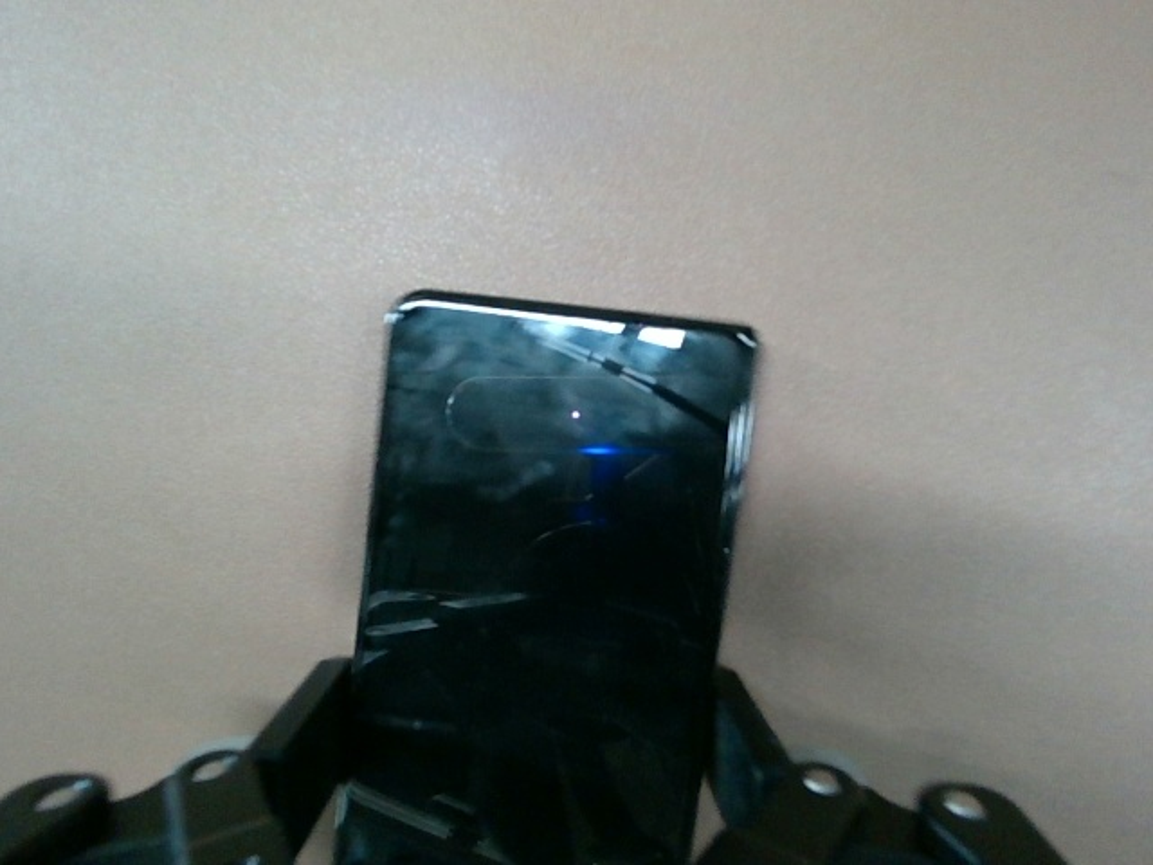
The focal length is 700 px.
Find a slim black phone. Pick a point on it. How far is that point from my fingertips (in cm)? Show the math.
Where the fingertips would meet: at (535, 689), depth ~ 16.4 cm
Slim black phone: at (566, 442), depth ~ 13.2 cm
Forward = object depth - fingertip depth = 13.2 - 16.4 = -3.2 cm
Right of the fingertips ~ 0.8 cm
Down from the fingertips ~ -5.8 cm
Distance = sqrt(forward**2 + right**2 + down**2) = sqrt((-3.2)**2 + 0.8**2 + (-5.8)**2) = 6.7 cm
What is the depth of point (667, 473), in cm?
13.1
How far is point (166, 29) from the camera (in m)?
0.14
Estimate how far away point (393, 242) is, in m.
0.14
